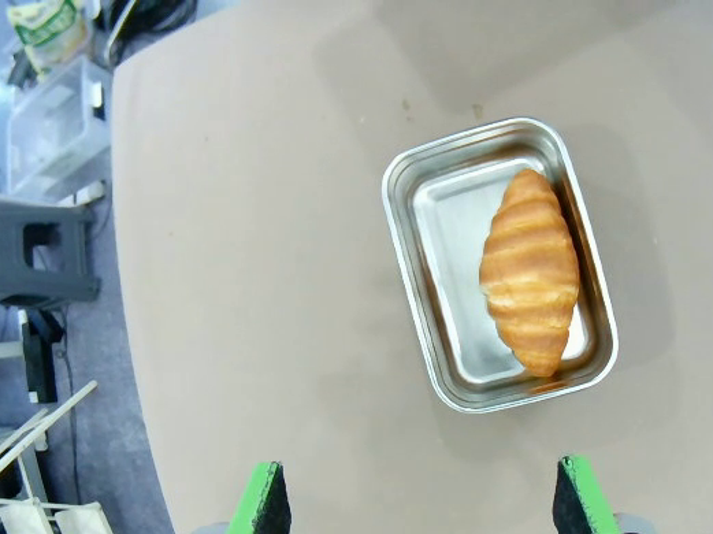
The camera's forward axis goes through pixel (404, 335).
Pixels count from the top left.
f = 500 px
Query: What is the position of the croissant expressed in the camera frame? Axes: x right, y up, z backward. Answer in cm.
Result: (8.3, 4.0, -32.1)
